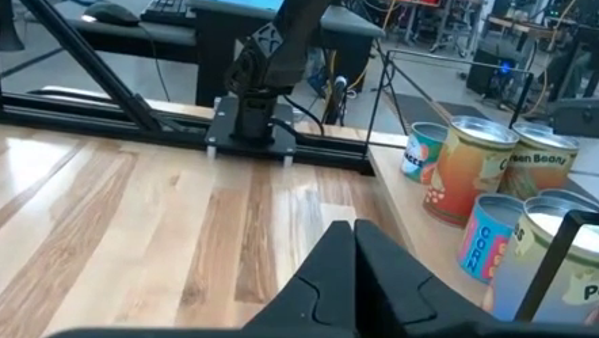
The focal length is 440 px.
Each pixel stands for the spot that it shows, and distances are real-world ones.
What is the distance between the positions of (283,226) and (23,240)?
252mm

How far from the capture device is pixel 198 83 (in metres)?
1.069

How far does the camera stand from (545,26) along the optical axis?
3825mm

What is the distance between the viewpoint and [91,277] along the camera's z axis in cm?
37.2

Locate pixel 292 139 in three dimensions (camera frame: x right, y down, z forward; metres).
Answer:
(-0.011, -0.045, 0.660)

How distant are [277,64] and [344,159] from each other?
0.176 metres

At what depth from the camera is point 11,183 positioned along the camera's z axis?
47.8 cm

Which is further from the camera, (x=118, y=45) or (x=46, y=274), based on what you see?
(x=118, y=45)

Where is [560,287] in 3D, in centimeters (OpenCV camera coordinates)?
(16.3, 7.4, 27.1)

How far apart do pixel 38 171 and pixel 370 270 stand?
535mm

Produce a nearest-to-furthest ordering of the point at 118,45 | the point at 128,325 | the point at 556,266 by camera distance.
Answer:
the point at 556,266 < the point at 128,325 < the point at 118,45

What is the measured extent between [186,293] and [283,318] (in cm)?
33.8

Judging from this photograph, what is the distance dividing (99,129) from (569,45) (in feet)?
13.585

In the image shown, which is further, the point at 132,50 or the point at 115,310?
the point at 132,50

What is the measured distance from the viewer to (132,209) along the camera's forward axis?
0.473m

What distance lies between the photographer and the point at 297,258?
0.442 m

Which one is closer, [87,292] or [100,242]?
[87,292]

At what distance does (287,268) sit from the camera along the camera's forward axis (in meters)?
0.427

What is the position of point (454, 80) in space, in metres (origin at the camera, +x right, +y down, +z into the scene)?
(1.462, -0.830, 4.123)

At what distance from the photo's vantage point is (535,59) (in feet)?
12.627

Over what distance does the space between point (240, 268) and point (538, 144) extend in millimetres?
318

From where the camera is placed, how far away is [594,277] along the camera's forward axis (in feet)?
0.859

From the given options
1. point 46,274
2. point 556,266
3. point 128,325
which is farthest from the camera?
point 46,274
